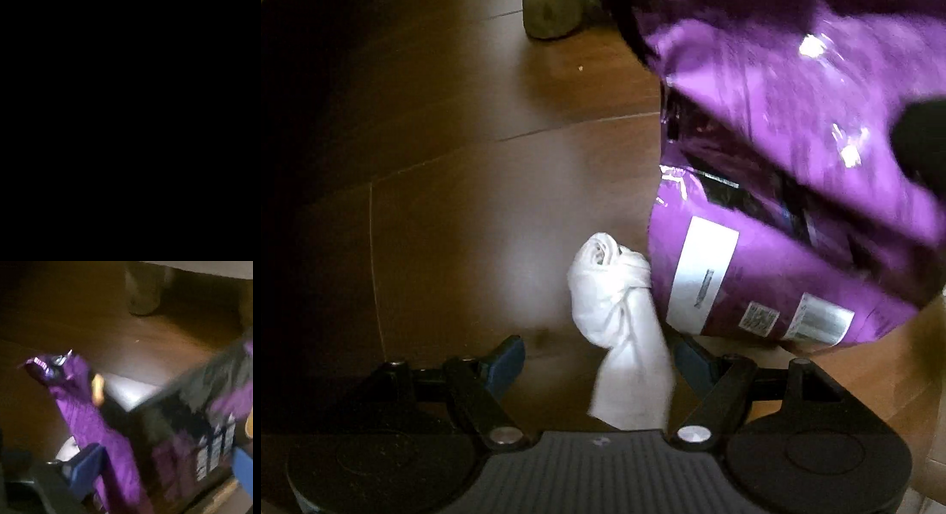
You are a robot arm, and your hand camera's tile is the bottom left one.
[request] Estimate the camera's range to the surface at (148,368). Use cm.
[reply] The camera is 34.6 cm from the surface at (148,368).
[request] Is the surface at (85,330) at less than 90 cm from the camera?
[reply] Yes.
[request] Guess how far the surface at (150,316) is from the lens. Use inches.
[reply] It's 14.5 in away.
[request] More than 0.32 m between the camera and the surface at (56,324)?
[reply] Yes.
